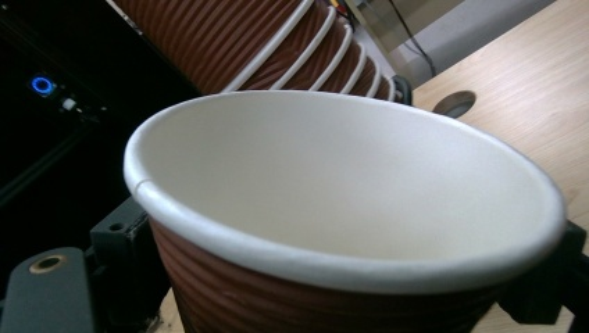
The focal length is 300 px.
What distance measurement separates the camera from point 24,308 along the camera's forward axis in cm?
4.9

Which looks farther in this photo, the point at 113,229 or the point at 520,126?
the point at 520,126

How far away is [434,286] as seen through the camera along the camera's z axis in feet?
0.142

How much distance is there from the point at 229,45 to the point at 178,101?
131.0 cm

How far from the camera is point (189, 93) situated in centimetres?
130.3

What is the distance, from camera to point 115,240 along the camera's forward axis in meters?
0.064

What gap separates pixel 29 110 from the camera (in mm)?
1171

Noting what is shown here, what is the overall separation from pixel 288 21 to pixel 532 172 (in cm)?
11.3

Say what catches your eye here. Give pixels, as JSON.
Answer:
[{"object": "single brown paper cup", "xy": [347, 214]}]

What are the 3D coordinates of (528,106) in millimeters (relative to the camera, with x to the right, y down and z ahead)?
(214, -55, 272)

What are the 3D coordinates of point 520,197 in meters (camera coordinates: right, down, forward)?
(0.054, 0.008, 0.072)

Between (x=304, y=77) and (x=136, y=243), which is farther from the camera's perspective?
(x=304, y=77)

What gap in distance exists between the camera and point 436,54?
1785 mm

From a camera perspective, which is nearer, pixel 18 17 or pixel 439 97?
pixel 439 97

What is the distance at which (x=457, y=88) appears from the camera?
0.360 metres

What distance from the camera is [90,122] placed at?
1251 millimetres

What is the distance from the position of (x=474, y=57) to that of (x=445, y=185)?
1.195ft

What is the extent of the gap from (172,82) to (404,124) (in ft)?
4.393
